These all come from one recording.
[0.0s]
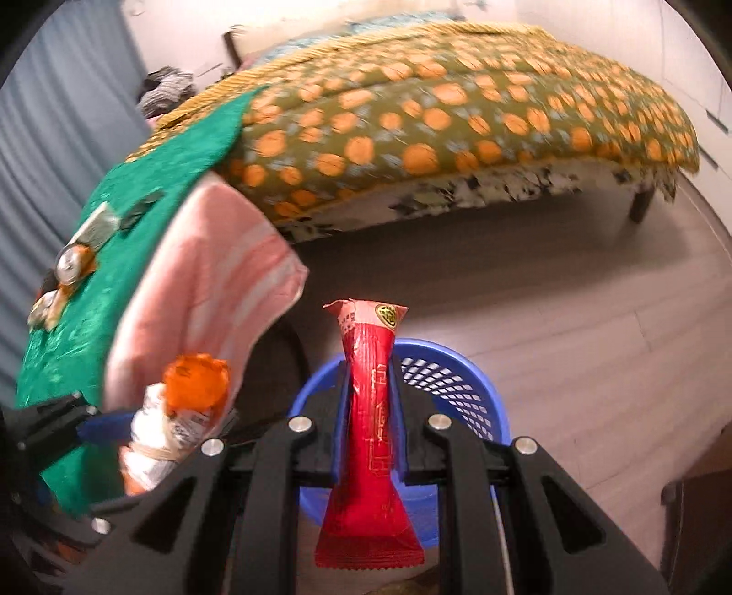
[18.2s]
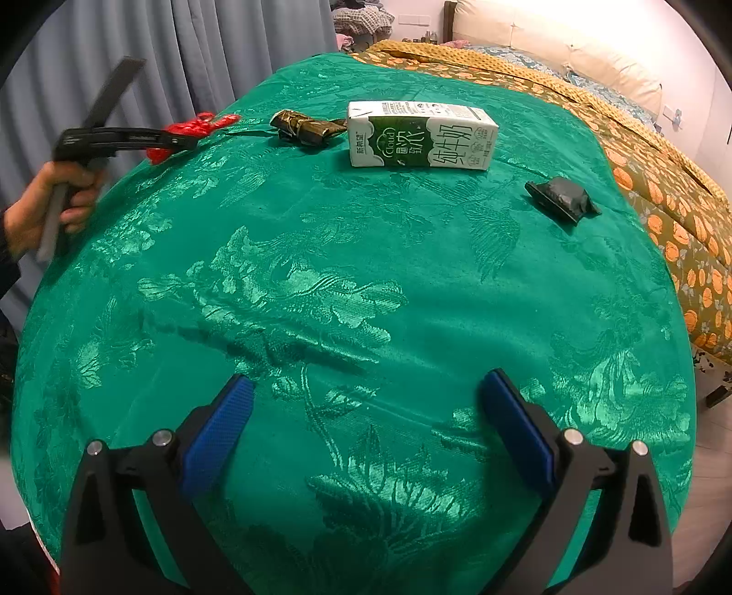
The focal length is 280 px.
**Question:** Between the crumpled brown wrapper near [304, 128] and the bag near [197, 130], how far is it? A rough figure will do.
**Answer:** About 16 centimetres.

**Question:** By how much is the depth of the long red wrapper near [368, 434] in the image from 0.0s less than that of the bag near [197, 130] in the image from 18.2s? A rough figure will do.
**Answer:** 16 centimetres.

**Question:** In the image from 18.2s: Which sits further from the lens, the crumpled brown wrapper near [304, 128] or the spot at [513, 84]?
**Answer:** The spot at [513, 84].

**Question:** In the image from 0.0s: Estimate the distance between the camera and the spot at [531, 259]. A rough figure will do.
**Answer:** About 62 centimetres.

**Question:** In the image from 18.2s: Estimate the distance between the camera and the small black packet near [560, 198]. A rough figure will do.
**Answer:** About 17 centimetres.

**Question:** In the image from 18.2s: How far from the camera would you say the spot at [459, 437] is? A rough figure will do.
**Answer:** About 9 centimetres.

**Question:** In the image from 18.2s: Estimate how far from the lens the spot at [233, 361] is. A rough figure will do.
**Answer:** About 11 centimetres.

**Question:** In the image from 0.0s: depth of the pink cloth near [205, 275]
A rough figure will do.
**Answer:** About 24 centimetres.

